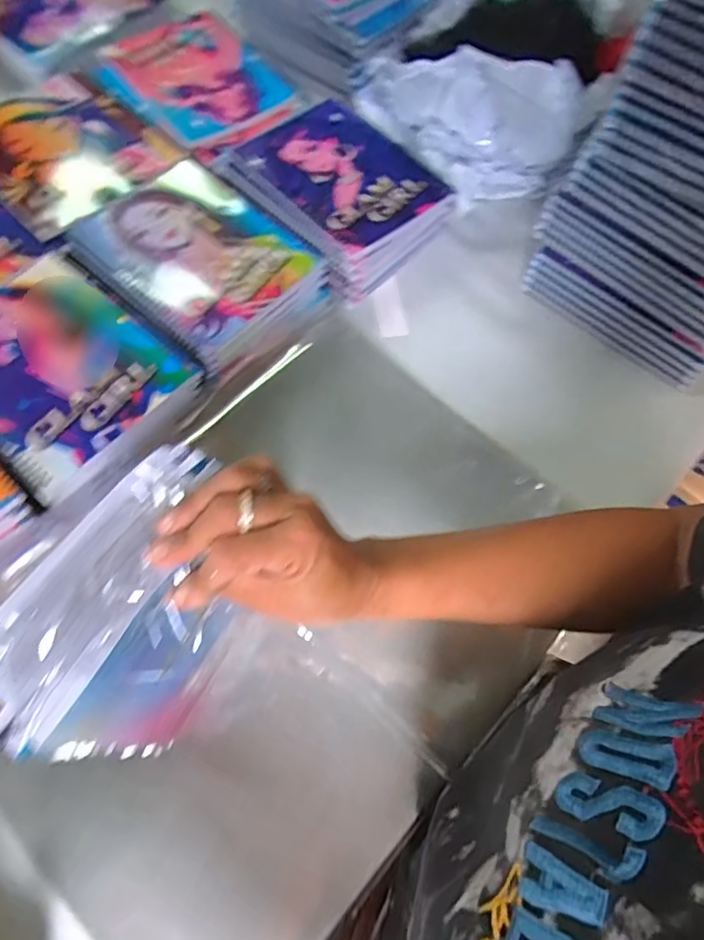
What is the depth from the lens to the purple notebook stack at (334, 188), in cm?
61.8
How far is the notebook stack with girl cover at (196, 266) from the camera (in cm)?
55.9
